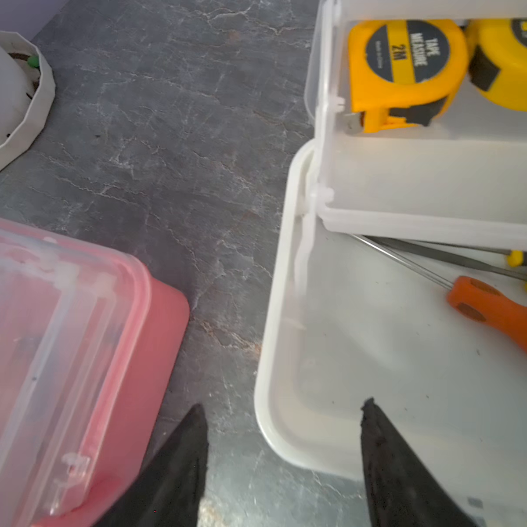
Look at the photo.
On which side, left or right, of the fingers is the pink toolbox at column 141, row 328? -> Left
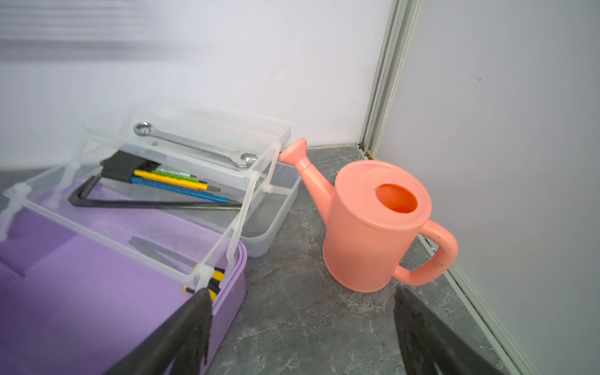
On which side, left or right, of the fingers is the watering can at column 373, row 227? -> Right
